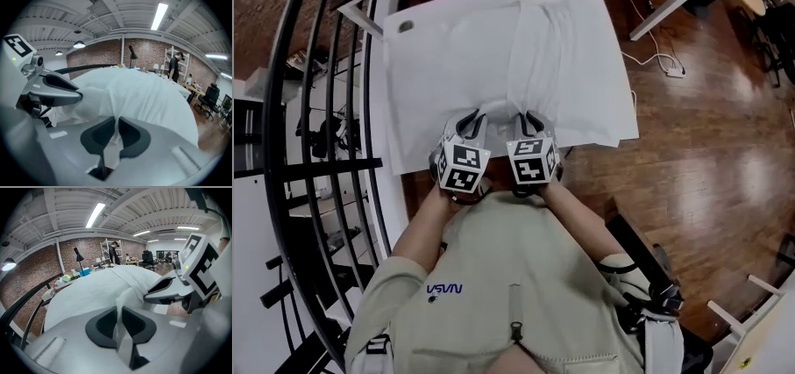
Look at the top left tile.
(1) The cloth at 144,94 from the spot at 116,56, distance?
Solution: 10.4 feet
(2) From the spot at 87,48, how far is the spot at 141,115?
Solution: 15.1 feet
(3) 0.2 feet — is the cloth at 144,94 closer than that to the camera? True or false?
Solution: false
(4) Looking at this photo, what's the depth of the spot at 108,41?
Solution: 8.0 feet
